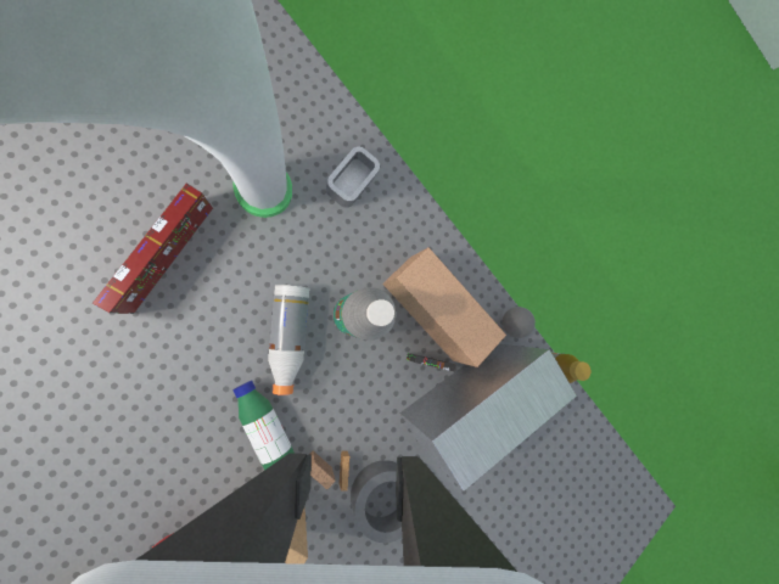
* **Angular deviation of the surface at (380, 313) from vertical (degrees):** 90
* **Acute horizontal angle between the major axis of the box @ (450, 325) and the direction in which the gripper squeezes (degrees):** 44
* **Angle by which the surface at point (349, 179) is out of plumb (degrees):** 90
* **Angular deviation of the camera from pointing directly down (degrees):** 15
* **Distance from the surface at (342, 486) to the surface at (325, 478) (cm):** 5
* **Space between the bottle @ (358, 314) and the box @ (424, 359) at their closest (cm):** 8
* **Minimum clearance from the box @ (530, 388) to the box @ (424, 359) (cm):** 2
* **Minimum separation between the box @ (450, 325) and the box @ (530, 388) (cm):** 2
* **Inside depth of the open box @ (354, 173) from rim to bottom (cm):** 3
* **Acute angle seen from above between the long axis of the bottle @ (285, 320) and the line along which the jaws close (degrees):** 88
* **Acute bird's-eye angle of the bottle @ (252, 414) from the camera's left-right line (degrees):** 64
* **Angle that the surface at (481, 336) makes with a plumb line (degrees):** 90
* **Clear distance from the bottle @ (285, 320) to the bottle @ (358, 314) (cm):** 4
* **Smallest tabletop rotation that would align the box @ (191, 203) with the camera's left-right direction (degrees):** 58
